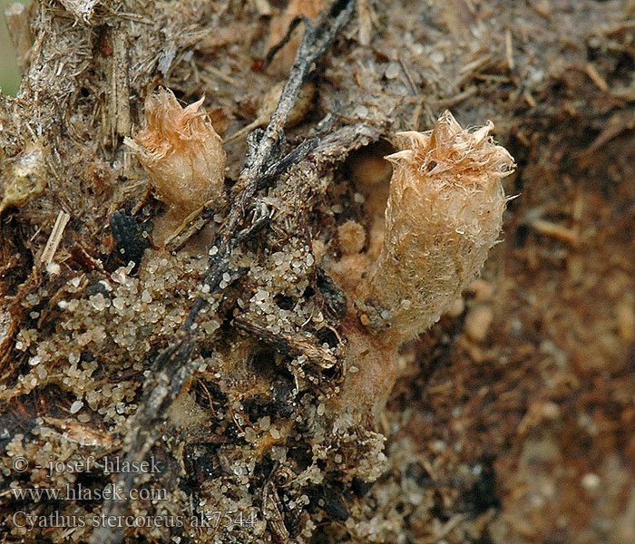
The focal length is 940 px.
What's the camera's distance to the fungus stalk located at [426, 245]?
Depth: 3.7 centimeters.
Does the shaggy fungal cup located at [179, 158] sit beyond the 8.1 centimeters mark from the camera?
Nope
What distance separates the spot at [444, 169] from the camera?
Roughly 3.5 centimeters from the viewpoint.
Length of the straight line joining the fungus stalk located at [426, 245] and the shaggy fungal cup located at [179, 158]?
Roughly 1.0 centimeters in a straight line.
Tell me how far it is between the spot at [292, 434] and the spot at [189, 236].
Roughly 0.9 centimeters in a straight line.
